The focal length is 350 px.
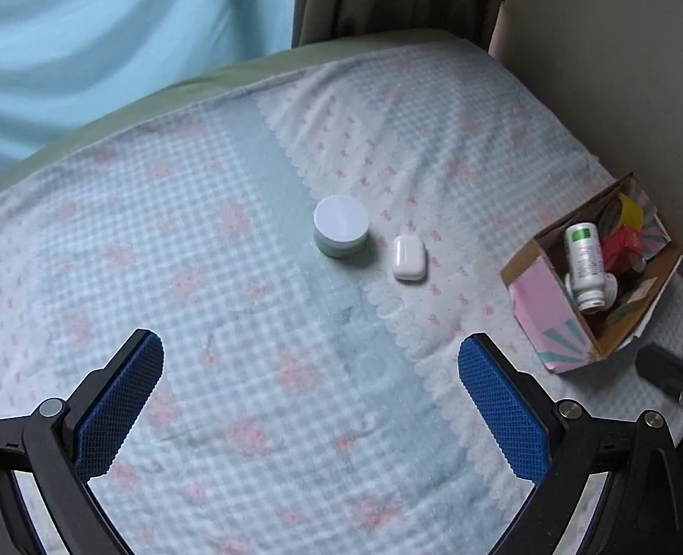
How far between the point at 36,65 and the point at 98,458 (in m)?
0.915

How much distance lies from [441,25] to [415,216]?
2.295ft

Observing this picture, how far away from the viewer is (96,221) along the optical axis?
0.427 metres

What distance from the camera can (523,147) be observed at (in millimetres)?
548

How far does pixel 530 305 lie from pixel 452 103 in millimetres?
400

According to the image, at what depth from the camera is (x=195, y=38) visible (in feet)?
2.195

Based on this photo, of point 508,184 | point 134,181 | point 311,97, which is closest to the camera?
point 134,181

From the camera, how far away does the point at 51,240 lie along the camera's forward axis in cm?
40.4

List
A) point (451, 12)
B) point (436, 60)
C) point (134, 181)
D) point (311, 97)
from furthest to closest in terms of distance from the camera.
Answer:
1. point (451, 12)
2. point (436, 60)
3. point (311, 97)
4. point (134, 181)

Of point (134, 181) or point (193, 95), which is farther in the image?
point (193, 95)

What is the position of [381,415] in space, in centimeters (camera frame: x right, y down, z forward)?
(4.6, 15.4, 37.0)

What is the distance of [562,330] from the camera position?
0.356 meters

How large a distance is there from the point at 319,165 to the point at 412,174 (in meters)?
0.139

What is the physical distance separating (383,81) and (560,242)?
1.401 feet

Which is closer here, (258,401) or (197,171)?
(258,401)

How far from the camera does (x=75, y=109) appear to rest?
62.4 centimetres

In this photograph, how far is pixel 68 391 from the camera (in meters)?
0.330

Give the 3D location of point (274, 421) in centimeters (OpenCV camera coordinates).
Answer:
(-7.0, 15.9, 35.7)

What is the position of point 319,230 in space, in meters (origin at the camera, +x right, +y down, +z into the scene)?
(-0.025, -0.056, 0.412)

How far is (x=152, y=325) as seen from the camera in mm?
382

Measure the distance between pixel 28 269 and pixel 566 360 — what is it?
766mm

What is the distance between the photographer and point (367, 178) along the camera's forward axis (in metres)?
0.493

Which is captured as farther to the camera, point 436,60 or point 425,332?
point 436,60
